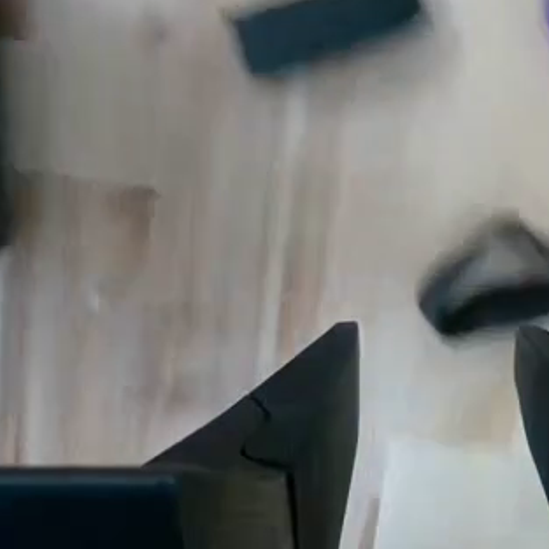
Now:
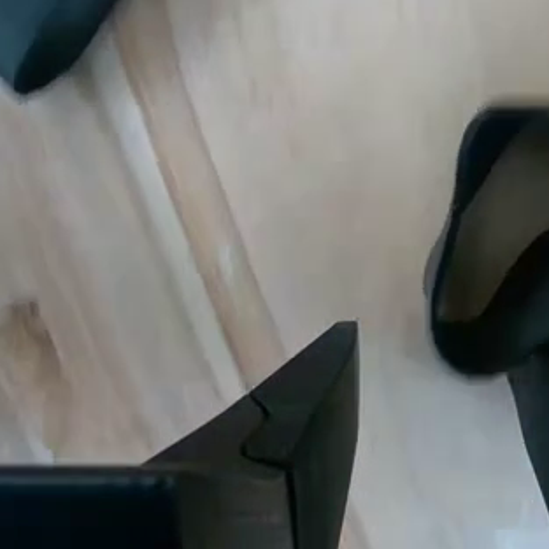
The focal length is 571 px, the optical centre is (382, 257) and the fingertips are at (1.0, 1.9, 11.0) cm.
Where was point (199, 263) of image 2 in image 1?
[292, 223]
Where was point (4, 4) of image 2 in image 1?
[287, 36]
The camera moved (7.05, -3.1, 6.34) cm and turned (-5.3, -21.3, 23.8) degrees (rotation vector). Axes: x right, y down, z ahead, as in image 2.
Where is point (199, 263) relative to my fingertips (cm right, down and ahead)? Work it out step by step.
In image 1: (292, 223)
Lens distortion: small
Corrected for the turn = (292, 223) rotated by (5.3, 21.3, -23.8) degrees = (484, 166)
Disparity in x = 484 - 199 = 285 px
Pixels from centre = 484 - 382 = 102 px
Depth = (focal length · move right - pixels from centre · move ahead) / disparity = (571 · 7.05 - 102 · 6.34) / 285 = (4025.55 - 646.68) / 285 = 3378.87 / 285 = 11.9 cm
Right of the camera = (x - centre x) · depth / focal length = (199 - 382) · 11.9 / 571 = -3.8 cm
Down from the camera = (y - centre y) · depth / focal length = (263 - 257) · 11.9 / 571 = 0.1 cm
From the fingertips = (right, down, depth) - fingertips = (-3.8, 0.1, 11.9) - (1.0, 1.9, 11.0) = (-4.8, -1.8, 0.9) cm
Is that point where the fingertips would close? maybe
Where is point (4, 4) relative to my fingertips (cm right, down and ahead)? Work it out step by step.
In image 1: (287, 36)
Lens distortion: small
Corrected for the turn = (287, 36) rotated by (5.3, 21.3, -23.8) degrees = (401, -6)
Disparity in x = 401 - 4 = 397 px
Pixels from centre = 401 - 382 = 19 px
Depth = (focal length · move right - pixels from centre · move ahead) / disparity = (571 · 7.05 - 19 · 6.34) / 397 = (4025.55 - 120.46) / 397 = 3905.09 / 397 = 9.8 cm
Right of the camera = (x - centre x) · depth / focal length = (4 - 382) · 9.8 / 571 = -6.5 cm
Down from the camera = (y - centre y) · depth / focal length = (4 - 257) · 9.8 / 571 = -4.3 cm
From the fingertips = (right, down, depth) - fingertips = (-6.5, -4.3, 9.8) - (1.0, 1.9, 11.0) = (-7.5, -6.2, -1.2) cm
Is that point where the fingertips would close? no
